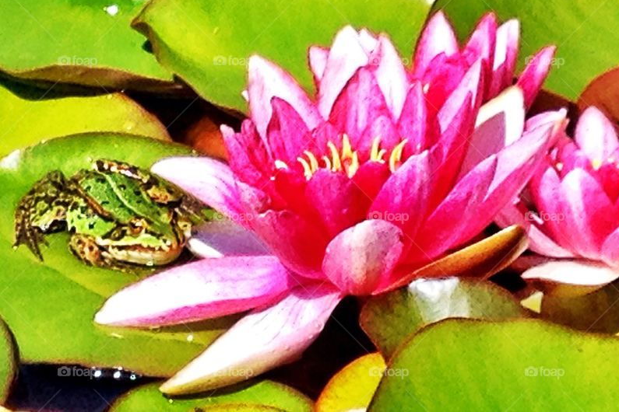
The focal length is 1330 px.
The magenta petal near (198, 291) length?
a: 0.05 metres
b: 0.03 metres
a
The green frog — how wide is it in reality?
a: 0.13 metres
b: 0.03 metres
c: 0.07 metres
b
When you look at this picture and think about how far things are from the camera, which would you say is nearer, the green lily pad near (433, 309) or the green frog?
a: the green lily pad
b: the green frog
a
